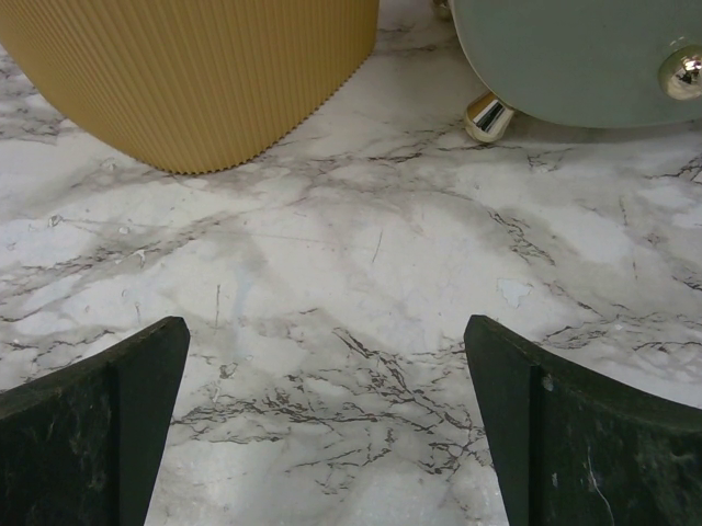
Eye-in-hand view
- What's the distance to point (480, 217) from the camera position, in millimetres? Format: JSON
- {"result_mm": 251}
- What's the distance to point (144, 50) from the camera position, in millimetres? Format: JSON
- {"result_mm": 218}
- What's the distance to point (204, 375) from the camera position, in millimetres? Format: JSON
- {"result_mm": 209}
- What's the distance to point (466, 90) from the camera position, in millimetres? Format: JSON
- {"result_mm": 304}
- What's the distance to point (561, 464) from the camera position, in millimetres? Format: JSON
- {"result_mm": 85}
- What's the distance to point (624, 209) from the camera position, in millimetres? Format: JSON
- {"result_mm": 251}
